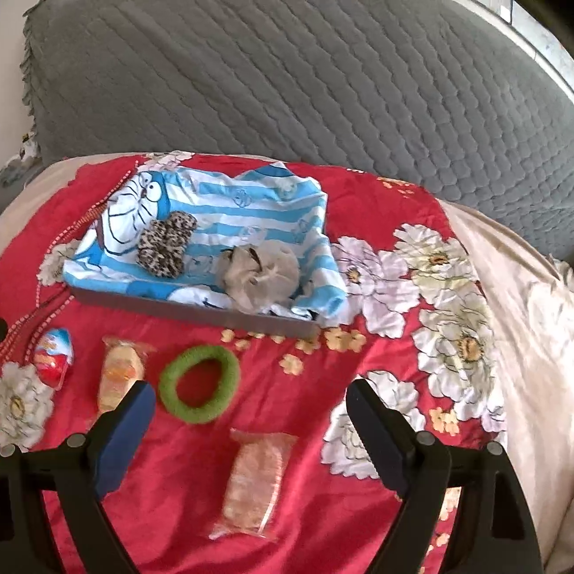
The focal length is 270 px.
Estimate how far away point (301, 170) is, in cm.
45.1
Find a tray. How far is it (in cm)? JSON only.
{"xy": [194, 311], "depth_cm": 27.4}
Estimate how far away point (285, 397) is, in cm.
24.4
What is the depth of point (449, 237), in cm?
35.5
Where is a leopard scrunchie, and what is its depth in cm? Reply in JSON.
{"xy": [166, 248], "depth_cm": 31.9}
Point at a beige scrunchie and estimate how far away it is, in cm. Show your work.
Position in the image: (262, 276)
Opposite edges: (221, 284), (300, 270)
Size in the image = sqrt((300 - 221)^2 + (284 - 270)^2) = 80 px
Actual size ≈ 7.6 cm
Depth = focal length * actual size / size in the image = 270 * 7.6 / 80 = 25.6 cm
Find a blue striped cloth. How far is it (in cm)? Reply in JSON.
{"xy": [247, 208], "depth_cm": 39.7}
